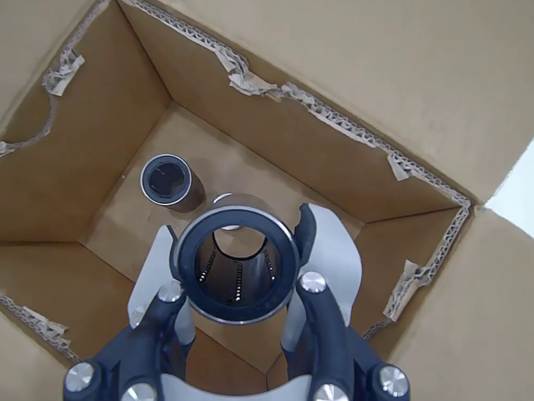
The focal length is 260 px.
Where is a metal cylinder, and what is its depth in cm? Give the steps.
Pixel: (171, 184)
Opposite edges: (151, 201), (191, 170)
Size in the image = sqrt((191 - 151)**2 + (201 - 170)**2) = 51 px
Real size ~ 4.9 cm
Distance from the camera = focal length * real size / size in the image = 260 * 4.9 / 51 = 25.0 cm
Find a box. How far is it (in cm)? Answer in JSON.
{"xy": [383, 92], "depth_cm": 15.1}
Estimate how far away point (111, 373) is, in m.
0.07
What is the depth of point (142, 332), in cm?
7.7
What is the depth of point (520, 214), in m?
0.27
